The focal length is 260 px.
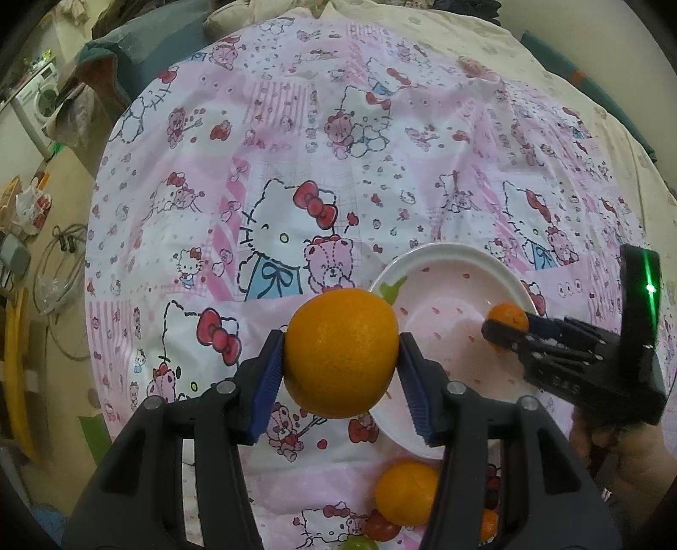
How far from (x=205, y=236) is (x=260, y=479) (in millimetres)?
217

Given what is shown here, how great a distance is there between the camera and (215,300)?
20.0 cm

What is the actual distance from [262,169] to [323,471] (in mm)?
304

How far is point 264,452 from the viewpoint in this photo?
0.527 ft

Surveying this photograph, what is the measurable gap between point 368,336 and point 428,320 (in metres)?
0.15

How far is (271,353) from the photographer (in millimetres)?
97

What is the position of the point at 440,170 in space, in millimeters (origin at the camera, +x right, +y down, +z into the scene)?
(120, -120, 278)

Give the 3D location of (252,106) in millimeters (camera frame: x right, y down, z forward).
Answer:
(-116, -218, 280)

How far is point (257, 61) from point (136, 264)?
0.35 metres

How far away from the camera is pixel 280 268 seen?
22.3cm

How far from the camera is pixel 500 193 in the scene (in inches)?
11.83

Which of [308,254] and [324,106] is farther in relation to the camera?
[324,106]

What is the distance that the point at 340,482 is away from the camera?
16.1 centimetres

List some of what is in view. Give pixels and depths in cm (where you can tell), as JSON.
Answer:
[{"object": "cream blanket", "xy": [486, 46]}, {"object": "pink cartoon-cat cloth", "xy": [295, 203], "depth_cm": 25.1}, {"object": "plate", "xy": [427, 253], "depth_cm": 23.6}, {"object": "washing machine", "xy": [40, 95]}]

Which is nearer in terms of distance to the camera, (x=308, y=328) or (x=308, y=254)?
(x=308, y=328)

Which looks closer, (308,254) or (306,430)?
(306,430)

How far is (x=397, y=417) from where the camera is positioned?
7.12 inches

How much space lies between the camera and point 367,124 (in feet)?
1.02
